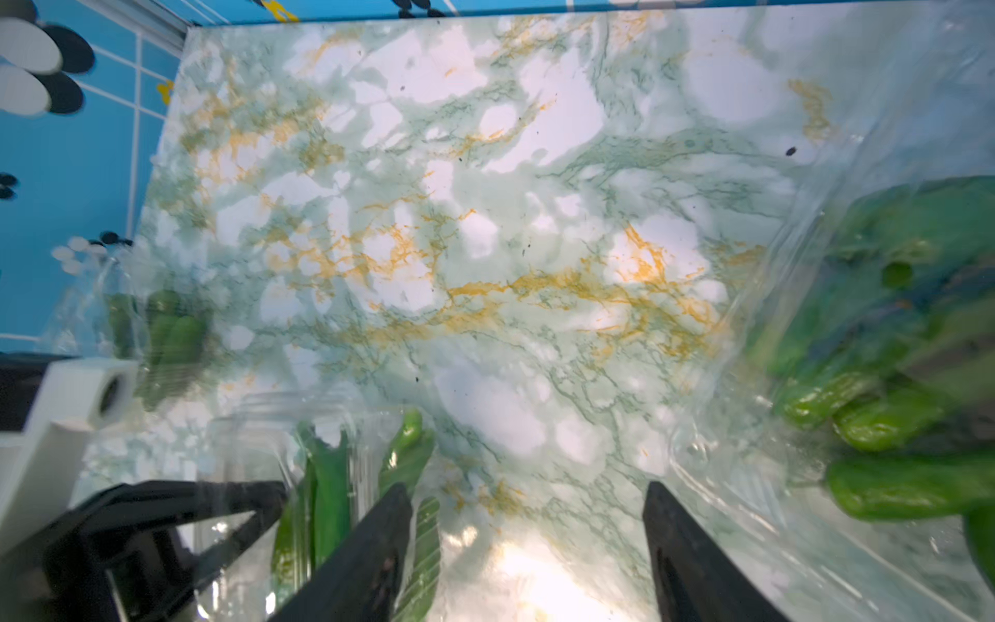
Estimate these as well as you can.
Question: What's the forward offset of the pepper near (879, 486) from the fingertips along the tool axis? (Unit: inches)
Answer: 1

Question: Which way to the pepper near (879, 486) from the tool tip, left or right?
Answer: right

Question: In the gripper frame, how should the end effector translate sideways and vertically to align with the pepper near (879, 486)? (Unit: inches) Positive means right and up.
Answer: (5, -1)

